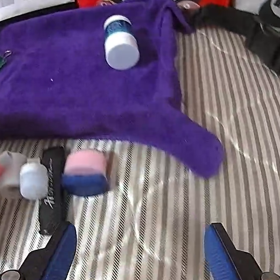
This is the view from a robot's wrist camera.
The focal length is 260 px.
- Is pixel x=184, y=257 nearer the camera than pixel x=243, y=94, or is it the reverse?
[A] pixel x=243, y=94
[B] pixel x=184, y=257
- B
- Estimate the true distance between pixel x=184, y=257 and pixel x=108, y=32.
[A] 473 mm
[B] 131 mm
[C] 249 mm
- C
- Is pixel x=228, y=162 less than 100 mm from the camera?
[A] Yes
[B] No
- B
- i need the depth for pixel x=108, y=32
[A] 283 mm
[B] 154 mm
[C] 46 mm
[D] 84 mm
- A
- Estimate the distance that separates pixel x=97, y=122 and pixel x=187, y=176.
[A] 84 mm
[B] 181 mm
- A
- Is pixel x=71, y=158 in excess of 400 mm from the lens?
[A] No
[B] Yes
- A
